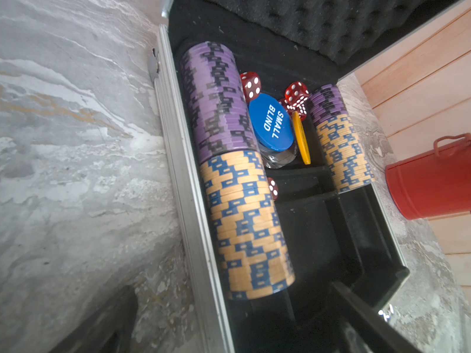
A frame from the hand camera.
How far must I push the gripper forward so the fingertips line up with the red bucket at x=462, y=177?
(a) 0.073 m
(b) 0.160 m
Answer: b
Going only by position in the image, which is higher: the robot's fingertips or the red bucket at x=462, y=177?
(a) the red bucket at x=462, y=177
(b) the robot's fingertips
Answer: a
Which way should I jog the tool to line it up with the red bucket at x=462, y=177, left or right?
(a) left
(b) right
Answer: b
